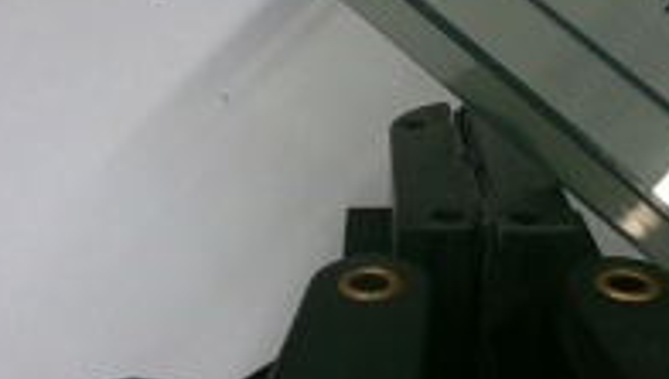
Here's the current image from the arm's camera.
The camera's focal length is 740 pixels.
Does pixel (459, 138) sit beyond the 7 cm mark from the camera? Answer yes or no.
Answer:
yes
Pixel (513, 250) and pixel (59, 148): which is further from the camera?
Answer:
pixel (59, 148)
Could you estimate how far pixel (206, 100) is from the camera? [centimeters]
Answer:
13.8
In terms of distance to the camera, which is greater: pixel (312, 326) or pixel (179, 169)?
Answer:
pixel (179, 169)
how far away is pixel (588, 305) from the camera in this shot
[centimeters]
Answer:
7.2
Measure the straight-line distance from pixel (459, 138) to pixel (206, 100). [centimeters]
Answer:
5.3
